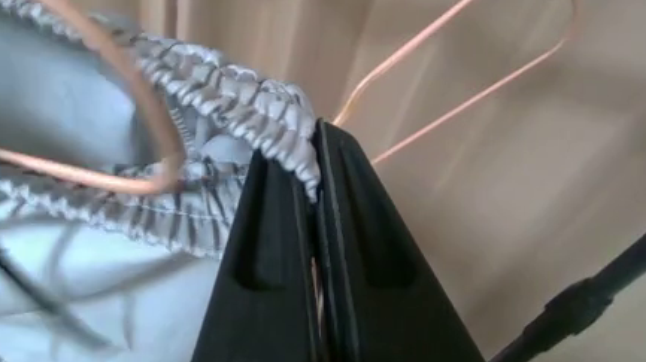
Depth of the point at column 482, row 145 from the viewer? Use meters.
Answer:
0.621 m
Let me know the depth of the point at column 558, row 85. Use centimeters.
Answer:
54.5 cm
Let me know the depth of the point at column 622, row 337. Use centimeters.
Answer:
80.6 cm
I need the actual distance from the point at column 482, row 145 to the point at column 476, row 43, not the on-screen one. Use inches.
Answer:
5.5 in
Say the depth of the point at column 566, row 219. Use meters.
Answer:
0.671 m
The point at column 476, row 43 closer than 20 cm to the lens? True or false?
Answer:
False
